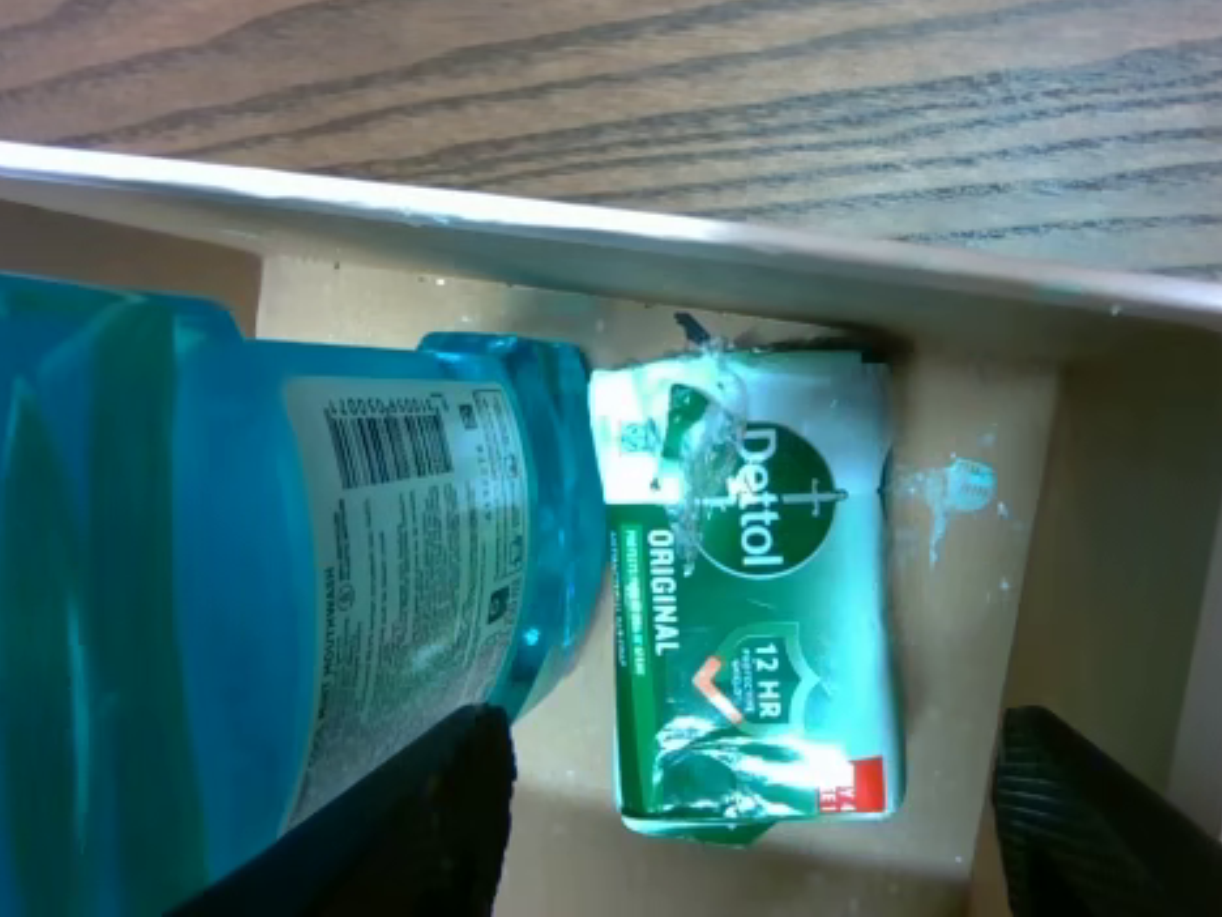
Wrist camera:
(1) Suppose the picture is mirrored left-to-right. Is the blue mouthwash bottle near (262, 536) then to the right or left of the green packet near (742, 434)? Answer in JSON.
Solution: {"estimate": "right"}
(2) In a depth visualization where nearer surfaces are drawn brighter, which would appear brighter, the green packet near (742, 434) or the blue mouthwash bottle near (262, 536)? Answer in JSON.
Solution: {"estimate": "the blue mouthwash bottle"}
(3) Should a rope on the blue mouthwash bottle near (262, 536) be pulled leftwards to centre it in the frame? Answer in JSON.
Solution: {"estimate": "no"}
